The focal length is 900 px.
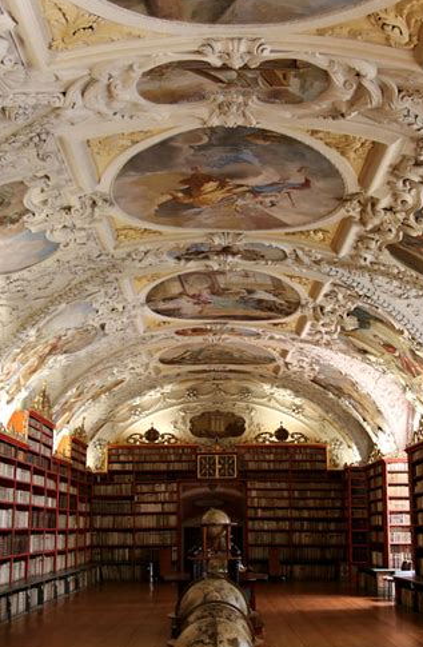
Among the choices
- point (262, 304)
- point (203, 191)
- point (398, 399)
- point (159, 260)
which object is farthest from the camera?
point (398, 399)

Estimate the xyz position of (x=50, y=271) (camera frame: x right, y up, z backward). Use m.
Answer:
(-2.40, 0.77, -13.44)

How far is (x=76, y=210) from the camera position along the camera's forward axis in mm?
11394

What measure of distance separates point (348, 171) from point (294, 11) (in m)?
3.37

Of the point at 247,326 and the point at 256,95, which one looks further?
the point at 247,326

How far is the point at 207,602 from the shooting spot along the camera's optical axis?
713 cm

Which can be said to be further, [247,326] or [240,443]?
[240,443]

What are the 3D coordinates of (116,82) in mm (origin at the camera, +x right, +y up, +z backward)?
(-885, 2256, -8462)

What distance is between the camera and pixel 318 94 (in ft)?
29.6

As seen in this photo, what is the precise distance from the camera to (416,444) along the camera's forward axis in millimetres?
17883

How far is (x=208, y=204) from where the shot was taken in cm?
1221

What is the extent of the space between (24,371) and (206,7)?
10.5m

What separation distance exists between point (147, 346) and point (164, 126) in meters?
11.6

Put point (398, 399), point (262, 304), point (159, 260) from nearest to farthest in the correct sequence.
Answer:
point (159, 260)
point (262, 304)
point (398, 399)

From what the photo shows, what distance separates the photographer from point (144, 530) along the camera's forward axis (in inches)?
1081

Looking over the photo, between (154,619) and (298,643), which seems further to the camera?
(154,619)

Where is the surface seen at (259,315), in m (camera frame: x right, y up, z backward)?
(0.99, 0.17, -18.68)

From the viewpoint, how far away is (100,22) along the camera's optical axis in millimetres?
7604

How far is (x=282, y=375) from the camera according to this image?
2479cm

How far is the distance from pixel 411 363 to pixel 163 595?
8.31 meters

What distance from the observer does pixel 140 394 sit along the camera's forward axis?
26.6m

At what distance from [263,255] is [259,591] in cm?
1099

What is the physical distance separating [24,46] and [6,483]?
1090 centimetres
